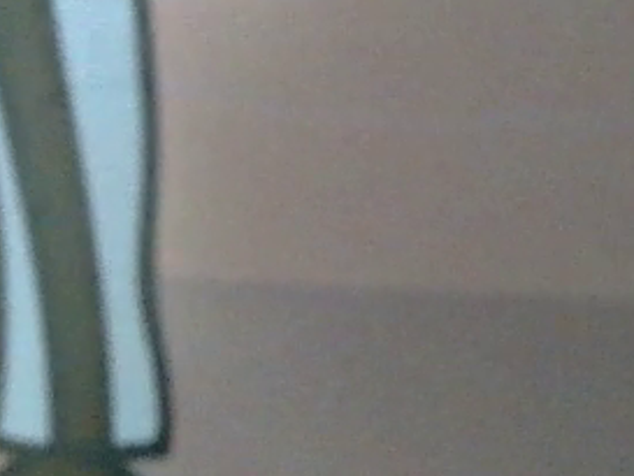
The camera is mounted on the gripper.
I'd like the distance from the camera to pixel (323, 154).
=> 2.8 cm.
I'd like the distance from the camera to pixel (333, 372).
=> 2.9 cm.
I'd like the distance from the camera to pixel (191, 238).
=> 2.9 cm.
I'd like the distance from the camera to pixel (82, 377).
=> 3.1 cm.
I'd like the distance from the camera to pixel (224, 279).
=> 2.9 cm.
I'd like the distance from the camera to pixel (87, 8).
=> 2.9 cm.
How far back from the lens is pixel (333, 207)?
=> 2.9 cm.
